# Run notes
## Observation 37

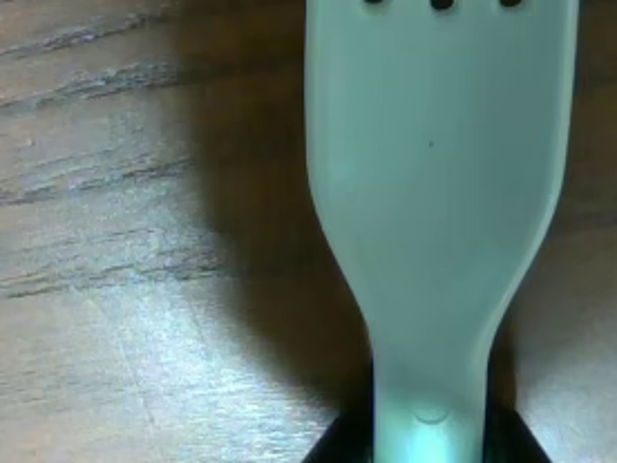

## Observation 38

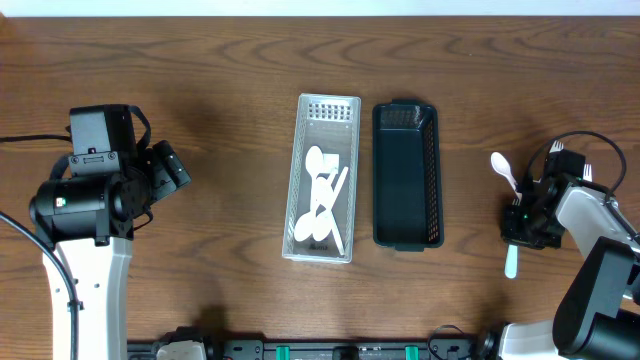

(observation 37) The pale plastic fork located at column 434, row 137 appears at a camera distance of 7.3 cm.
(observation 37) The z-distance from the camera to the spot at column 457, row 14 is 6.8 cm.
